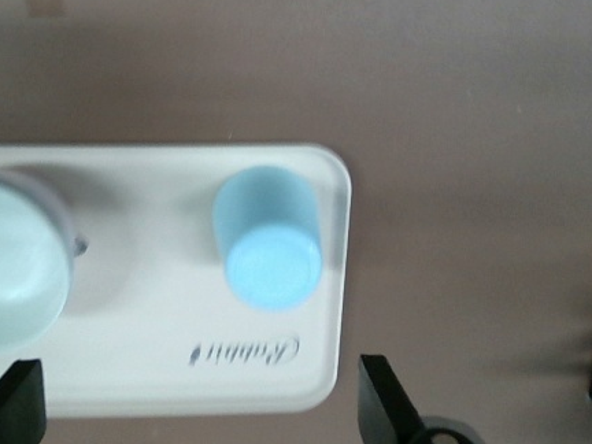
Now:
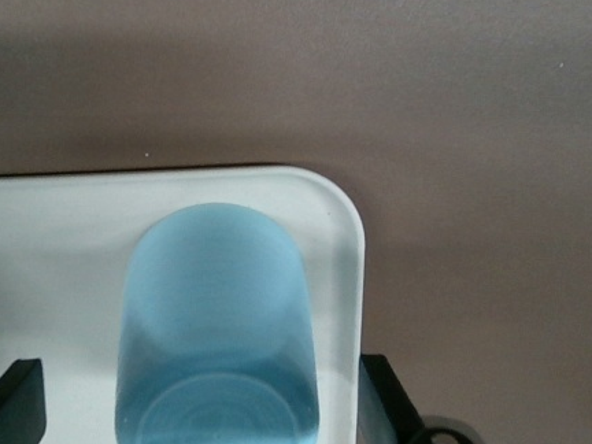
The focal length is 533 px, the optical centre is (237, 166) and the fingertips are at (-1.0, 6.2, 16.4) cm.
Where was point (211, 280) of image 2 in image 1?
[271, 200]
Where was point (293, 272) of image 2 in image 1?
[310, 201]
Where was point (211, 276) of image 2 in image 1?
[270, 198]
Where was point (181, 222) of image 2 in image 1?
[248, 174]
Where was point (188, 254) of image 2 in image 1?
[256, 189]
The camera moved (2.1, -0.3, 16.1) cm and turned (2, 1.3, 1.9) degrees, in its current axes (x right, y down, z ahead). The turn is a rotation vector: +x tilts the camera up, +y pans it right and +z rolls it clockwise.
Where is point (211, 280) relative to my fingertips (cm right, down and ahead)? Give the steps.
Match in image 1: (271, 200)
Lens distortion: small
Without the rotation = (271, 200) rotated by (-2, -1.3, -1.9) degrees = (260, 218)
Disparity in y = 218 - 280 = -62 px
Pixels from centre = 218 - 166 = 52 px
Depth = (focal length * move down - pixels from centre * move ahead) / disparity = (533 * (-0.3) - 52 * 16.1) / (-62) = (-159.9 - 837.2) / (-62) = -997.1 / (-62) = 16.1 cm
Right of the camera = (x - centre x) * depth / focal length = (211 - 237) * 16.1 / 533 = -0.8 cm
Down from the camera = (y - centre y) * depth / focal length = (280 - 166) * 16.1 / 533 = 3.4 cm
From the fingertips = (right, down, depth) - fingertips = (-0.8, 3.4, 16.1) - (-1.0, 6.2, 16.4) = (0.2, -2.8, -0.3) cm
Is that point where the fingertips would close? no
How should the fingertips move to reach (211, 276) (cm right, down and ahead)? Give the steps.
Match in image 1: (270, 198)
Lens distortion: small
Without the rotation = (270, 198) rotated by (-2, -1.3, -1.9) degrees = (259, 216)
Disparity in y = 216 - 276 = -60 px
Pixels from centre = 216 - 166 = 50 px
Depth = (focal length * move down - pixels from centre * move ahead) / disparity = (533 * (-0.3) - 50 * 16.1) / (-60) = (-159.9 - 805) / (-60) = -964.9 / (-60) = 16.1 cm
Right of the camera = (x - centre x) * depth / focal length = (211 - 237) * 16.1 / 533 = -0.8 cm
Down from the camera = (y - centre y) * depth / focal length = (276 - 166) * 16.1 / 533 = 3.3 cm
From the fingertips = (right, down, depth) - fingertips = (-0.8, 3.3, 16.1) - (-1.0, 6.2, 16.4) = (0.2, -2.9, -0.3) cm
Is that point where the fingertips would close? no
